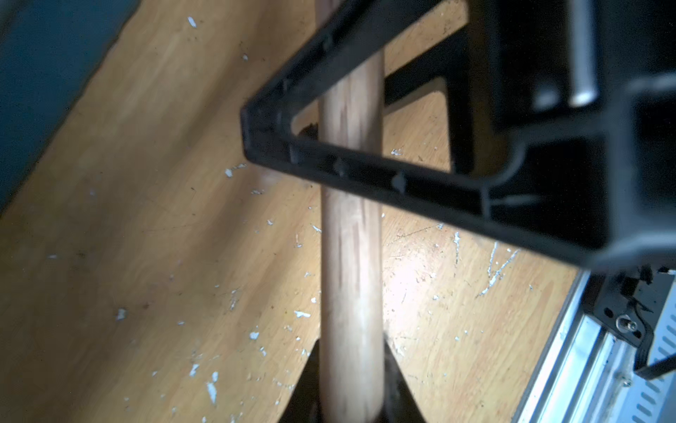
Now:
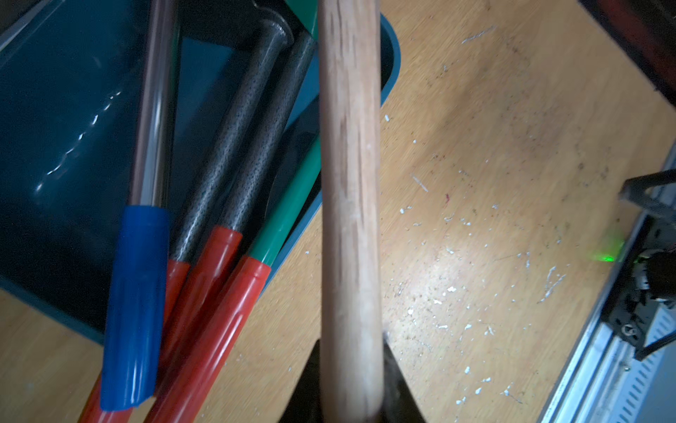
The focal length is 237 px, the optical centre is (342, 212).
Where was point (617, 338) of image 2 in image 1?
[609, 337]
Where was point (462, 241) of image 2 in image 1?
hidden
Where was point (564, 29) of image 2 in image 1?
out of view
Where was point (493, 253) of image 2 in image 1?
[397, 226]
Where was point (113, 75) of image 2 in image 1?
out of view
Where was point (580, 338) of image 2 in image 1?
[550, 343]
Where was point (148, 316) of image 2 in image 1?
out of view
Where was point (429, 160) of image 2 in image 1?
hidden
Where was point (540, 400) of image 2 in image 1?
out of view
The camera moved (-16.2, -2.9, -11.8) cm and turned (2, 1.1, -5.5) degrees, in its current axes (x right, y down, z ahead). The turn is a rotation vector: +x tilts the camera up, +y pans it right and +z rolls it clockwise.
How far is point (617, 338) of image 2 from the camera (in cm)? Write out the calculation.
Same point in image 1: (609, 337)
Lens distortion: small, but non-square pixels can throw off triangulation
Depth ~ 34.3 cm
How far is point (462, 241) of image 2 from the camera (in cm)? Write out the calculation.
Same point in image 1: hidden, so can't triangulate
Depth ~ 31.2 cm
